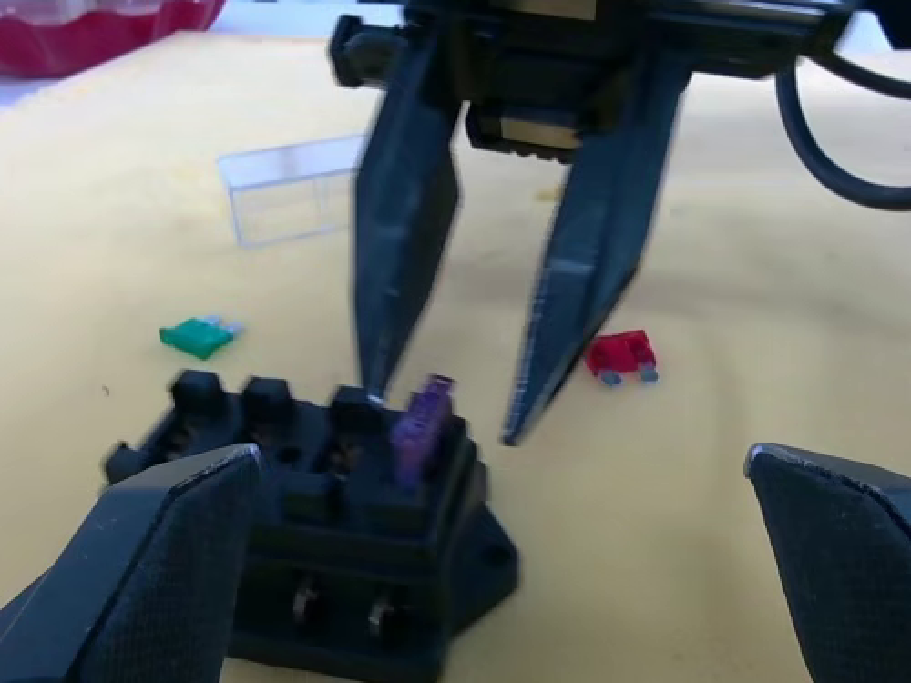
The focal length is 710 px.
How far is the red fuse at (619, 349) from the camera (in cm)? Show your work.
Real span ≈ 1.4 cm
Edges: (618, 333), (623, 380)
Span in pixels = √((623 − 618)² + (380 − 333)²) = 47 px
Distance = focal length × real span / span in pixels = 710 × 1.4 / 47 = 21.1 cm
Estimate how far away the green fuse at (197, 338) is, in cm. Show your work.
Real span ≈ 2.4 cm
Edges: (161, 338), (235, 338)
Span in pixels = 235 − 161 = 74 px
Distance = focal length × real span / span in pixels = 710 × 2.4 / 74 = 23.0 cm
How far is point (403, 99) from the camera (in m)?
0.142
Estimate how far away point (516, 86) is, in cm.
14.4
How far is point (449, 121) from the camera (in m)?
0.145
